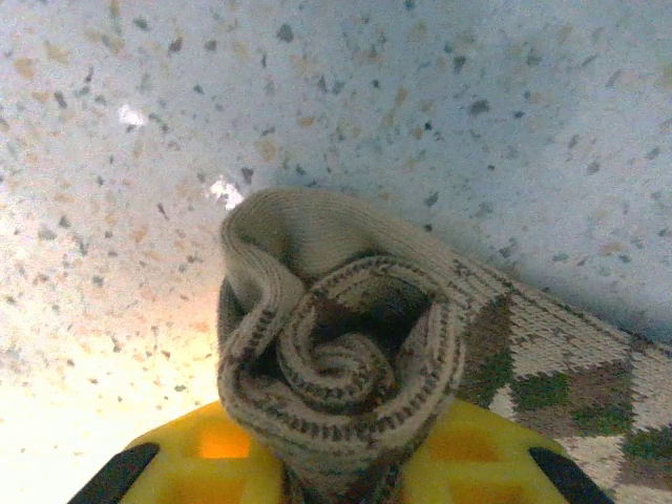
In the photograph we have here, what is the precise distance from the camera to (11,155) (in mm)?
82

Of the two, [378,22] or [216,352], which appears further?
[216,352]

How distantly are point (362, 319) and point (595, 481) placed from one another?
78mm

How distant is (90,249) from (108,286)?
0.033ft

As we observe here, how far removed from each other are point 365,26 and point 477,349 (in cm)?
6.6

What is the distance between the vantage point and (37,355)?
0.112 m

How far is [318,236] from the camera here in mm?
79

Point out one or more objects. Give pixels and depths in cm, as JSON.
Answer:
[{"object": "argyle sock", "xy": [336, 347], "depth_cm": 7.5}]

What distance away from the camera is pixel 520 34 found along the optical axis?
0.063 m

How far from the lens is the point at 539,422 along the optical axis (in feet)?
0.310

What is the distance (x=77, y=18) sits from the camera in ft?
0.223

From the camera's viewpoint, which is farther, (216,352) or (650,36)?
(216,352)

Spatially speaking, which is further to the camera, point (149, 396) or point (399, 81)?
point (149, 396)

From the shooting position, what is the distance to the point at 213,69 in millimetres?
70

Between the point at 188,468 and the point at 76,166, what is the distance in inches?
2.47

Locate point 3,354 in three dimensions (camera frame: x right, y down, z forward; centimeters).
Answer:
(-9.3, 2.9, 11.3)

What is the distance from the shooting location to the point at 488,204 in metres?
0.078

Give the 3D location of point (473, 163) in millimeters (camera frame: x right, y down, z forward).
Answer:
(25, -16, 75)
